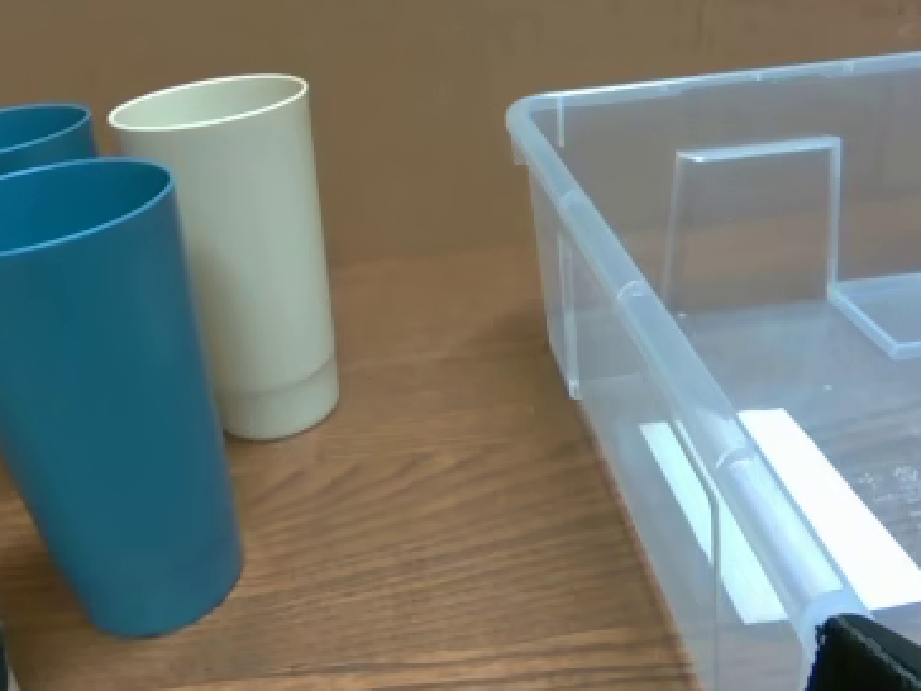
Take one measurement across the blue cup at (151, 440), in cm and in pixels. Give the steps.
Real size ≈ 17.9 cm
Edges: (10, 176), (230, 589)
Size in pixels = √((230 − 10)² + (589 − 176)²) = 468 px
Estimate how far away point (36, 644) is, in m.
0.32
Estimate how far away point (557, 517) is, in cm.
35.4
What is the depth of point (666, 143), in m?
0.43
